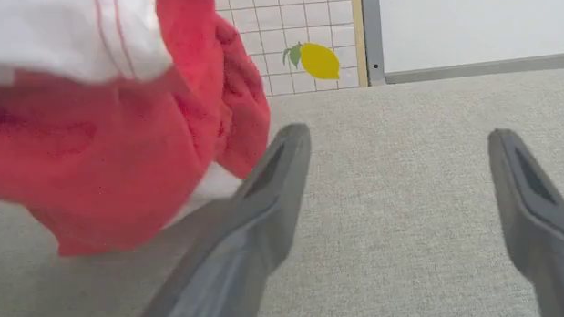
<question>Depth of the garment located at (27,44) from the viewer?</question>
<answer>Around 14.7 centimetres.</answer>
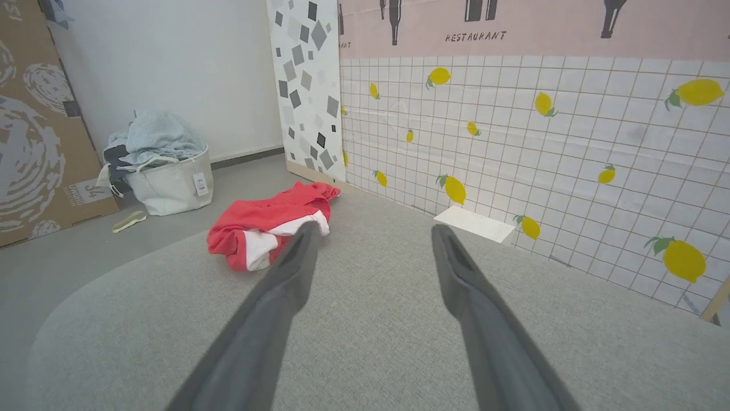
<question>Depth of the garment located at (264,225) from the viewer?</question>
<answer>Around 34.7 centimetres.</answer>
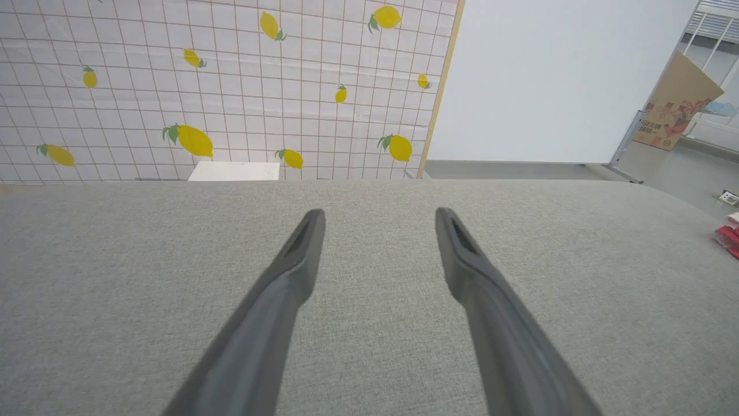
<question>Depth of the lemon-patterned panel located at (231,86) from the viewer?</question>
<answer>Around 72.8 centimetres.</answer>
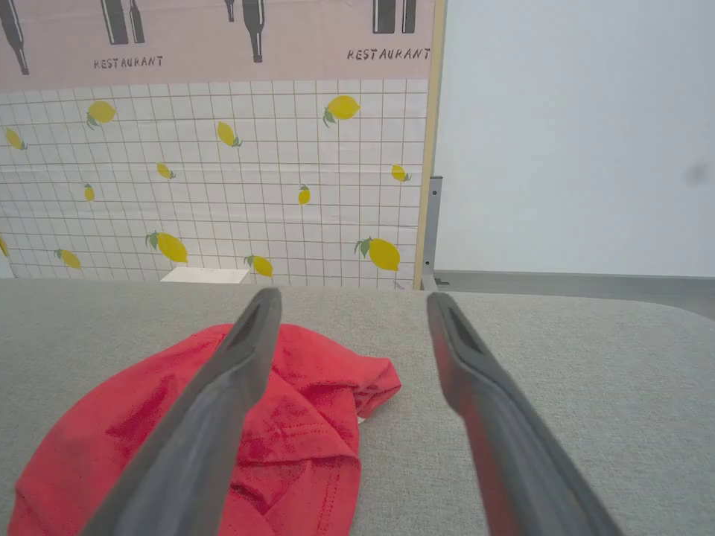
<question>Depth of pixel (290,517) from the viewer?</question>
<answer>Around 18.3 centimetres.</answer>
